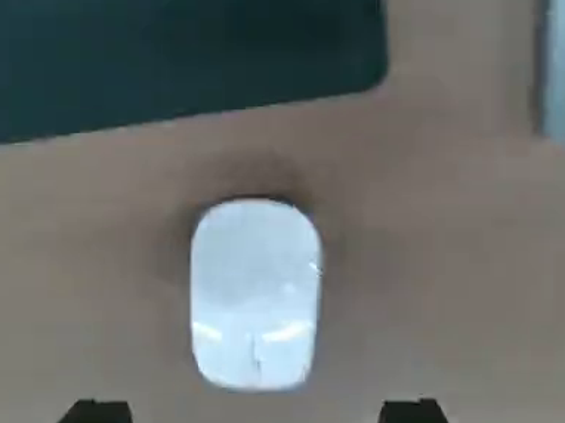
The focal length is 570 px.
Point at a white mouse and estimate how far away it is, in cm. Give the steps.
Position in the image: (255, 246)
Edge pixels: (191, 295), (318, 295)
Span in the image = 318 - 191 = 127 px
Actual span ≈ 5.6 cm
Distance from the camera = focal length · actual span / span in the image = 570 · 5.6 / 127 = 25.1 cm
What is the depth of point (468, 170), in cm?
24.8
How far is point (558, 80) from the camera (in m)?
0.221
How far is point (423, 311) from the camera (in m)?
0.287
